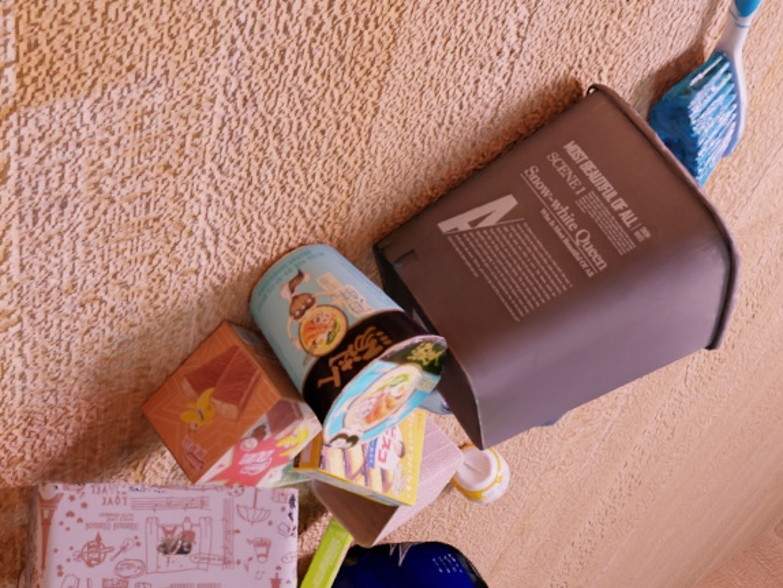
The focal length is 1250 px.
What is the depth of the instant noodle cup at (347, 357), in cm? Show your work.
Endpoints: (299, 247), (402, 420)
True span: about 14.2 cm
Span in the image = sqrt((402 - 299)^2 + (420 - 247)^2) = 201 px
Distance = focal length * true span / span in the image = 1250 * 14.2 / 201 = 88.3 cm
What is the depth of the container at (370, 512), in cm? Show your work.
Endpoints: (334, 517), (461, 451)
True span: about 13.7 cm
Span in the image = sqrt((461 - 334)^2 + (517 - 451)^2) = 143 px
Distance = focal length * true span / span in the image = 1250 * 13.7 / 143 = 119.8 cm
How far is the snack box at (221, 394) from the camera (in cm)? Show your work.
Endpoints: (201, 342), (295, 481)
True span: about 12.4 cm
Span in the image = sqrt((295 - 201)^2 + (481 - 342)^2) = 168 px
Distance = focal length * true span / span in the image = 1250 * 12.4 / 168 = 92.3 cm
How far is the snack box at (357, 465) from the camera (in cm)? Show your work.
Endpoints: (296, 457), (421, 457)
True span: about 10.6 cm
Span in the image = 421 - 296 = 125 px
Distance = focal length * true span / span in the image = 1250 * 10.6 / 125 = 106.0 cm
